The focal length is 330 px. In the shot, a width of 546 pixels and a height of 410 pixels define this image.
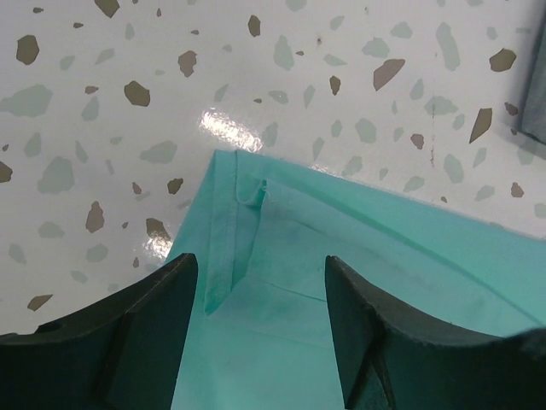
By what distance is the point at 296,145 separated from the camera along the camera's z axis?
223mm

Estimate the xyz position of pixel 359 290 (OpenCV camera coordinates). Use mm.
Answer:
(24, 25, 100)

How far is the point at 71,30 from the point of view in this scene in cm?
21.5

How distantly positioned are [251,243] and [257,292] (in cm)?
3.4

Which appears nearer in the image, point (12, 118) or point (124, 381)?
point (124, 381)

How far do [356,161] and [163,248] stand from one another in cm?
14.3

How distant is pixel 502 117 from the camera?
22.6 centimetres

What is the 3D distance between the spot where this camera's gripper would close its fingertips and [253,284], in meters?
0.083

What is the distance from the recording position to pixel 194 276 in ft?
0.464

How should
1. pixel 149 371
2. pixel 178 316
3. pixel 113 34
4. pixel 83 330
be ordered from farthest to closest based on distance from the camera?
pixel 113 34, pixel 178 316, pixel 149 371, pixel 83 330

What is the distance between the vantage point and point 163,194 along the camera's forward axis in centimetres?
22.2

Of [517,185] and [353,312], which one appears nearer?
[353,312]

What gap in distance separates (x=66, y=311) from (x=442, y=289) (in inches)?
10.19

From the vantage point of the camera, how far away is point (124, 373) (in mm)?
77

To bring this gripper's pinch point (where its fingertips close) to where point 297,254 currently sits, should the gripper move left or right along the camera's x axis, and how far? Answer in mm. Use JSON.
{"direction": "right", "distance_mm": 21}

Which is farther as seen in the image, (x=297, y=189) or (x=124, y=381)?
(x=297, y=189)

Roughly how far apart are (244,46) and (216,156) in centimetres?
7.5

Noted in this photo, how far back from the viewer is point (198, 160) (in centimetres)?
22.2

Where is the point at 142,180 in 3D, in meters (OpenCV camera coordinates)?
(-0.090, -0.018, 0.221)

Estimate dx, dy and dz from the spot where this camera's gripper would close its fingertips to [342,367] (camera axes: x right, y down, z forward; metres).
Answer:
(0.030, 0.029, -0.037)

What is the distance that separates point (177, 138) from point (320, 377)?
0.190m

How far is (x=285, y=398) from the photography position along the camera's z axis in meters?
0.231

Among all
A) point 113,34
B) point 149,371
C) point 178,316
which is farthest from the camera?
point 113,34

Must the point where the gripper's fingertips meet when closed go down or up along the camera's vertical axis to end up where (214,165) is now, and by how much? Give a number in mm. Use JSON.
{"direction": "up", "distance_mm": 53}

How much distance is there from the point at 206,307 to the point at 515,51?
27.3cm

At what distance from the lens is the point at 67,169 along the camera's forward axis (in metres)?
0.220

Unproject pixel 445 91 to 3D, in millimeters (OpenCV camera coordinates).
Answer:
(113, -79, 224)
